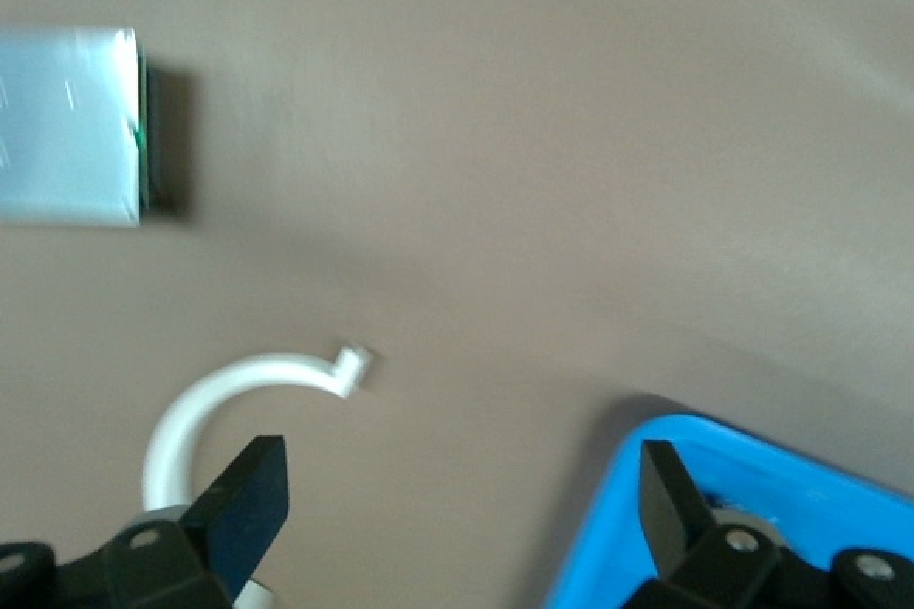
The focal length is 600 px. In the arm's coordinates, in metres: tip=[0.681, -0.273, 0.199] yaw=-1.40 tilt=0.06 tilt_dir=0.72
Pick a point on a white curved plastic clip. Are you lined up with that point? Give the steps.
White curved plastic clip: at (166, 484)
Spot straight below the gripper: (495, 333)
Error right in the picture ~ -0.198 m
Error up in the picture ~ -0.086 m
Picture right, in the arm's axes = (cos(yaw), sin(yaw)) = (cos(-1.40), sin(-1.40)) = (0.170, -0.985)
Picture up, in the arm's axes = (-sin(yaw), cos(yaw)) = (0.985, 0.170)
Move = error right * picture right + error up * picture up = -0.198 * (0.170, -0.985) + (-0.086) * (0.985, 0.170) = (-0.118, 0.180) m
Goal = tip + move = (0.681, -0.273) + (-0.118, 0.180) = (0.563, -0.093) m
Distance to move = sqrt((-0.118)**2 + 0.180**2) = 0.215 m
Lined up (within 0.02 m)? 0.215 >= 0.02, so no
